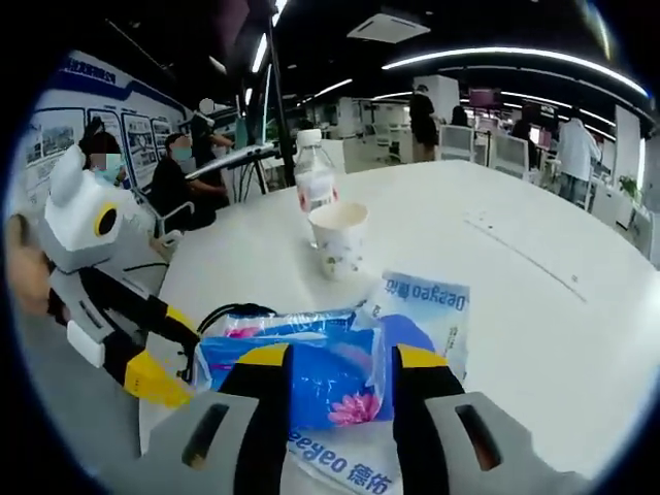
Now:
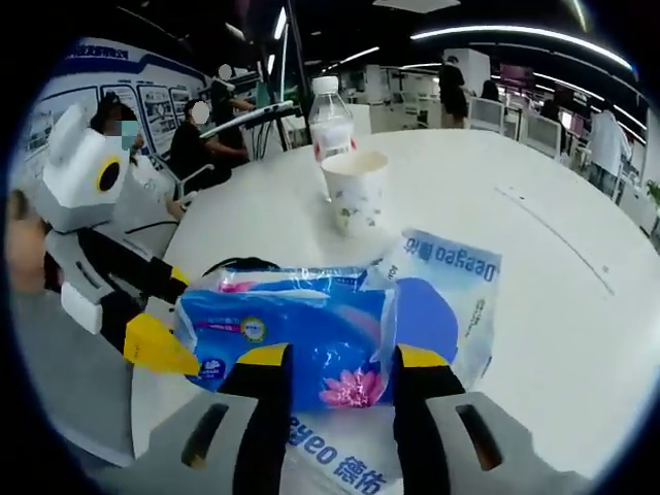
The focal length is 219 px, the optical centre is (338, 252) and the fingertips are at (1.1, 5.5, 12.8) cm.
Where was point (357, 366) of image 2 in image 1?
[355, 391]
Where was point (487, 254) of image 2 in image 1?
[457, 287]
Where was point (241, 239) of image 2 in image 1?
[234, 283]
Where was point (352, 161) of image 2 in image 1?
[335, 214]
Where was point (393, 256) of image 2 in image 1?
[376, 297]
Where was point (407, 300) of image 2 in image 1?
[391, 333]
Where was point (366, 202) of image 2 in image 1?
[350, 251]
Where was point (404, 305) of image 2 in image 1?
[389, 338]
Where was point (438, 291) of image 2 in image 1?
[417, 323]
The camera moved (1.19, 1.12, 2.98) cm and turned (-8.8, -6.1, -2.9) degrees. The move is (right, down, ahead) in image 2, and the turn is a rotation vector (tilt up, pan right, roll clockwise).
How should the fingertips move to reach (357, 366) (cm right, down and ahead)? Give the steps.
Match in image 1: (355, 391)
Lens distortion: too large to triangulate
Depth ≈ 10.9 cm
Right of the camera ≈ 1.1 cm
Down from the camera ≈ 6.4 cm
Offset = (right, down, depth) - fingertips = (1.1, 6.4, 10.9) - (1.1, 5.5, 12.8) = (0.0, 0.9, -1.9) cm
Between the fingers? yes
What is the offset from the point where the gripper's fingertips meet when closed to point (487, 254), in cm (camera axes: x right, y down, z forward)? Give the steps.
Match in image 1: (457, 287)
Lens distortion: too large to triangulate
Depth ≈ 15.8 cm
Right of the camera ≈ 12.9 cm
Down from the camera ≈ 0.2 cm
Offset = (right, down, depth) - fingertips = (12.9, 0.2, 15.8) - (1.1, 5.5, 12.8) = (11.8, -5.3, 3.0) cm
Between the fingers? no
